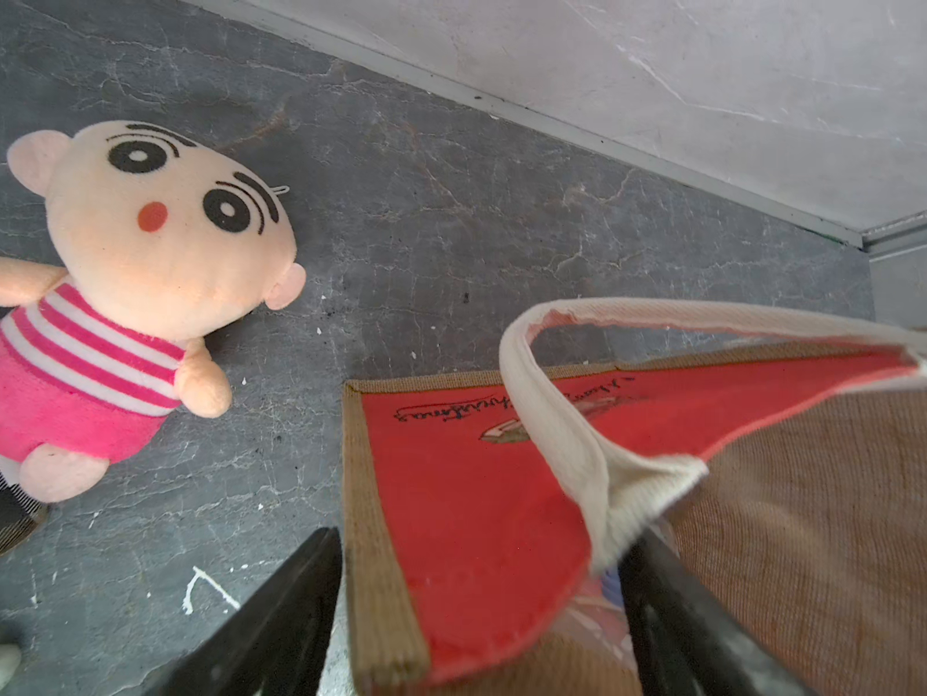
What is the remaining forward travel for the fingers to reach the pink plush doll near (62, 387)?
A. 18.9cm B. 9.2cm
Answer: B
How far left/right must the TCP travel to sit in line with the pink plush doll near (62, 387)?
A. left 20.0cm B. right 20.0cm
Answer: A
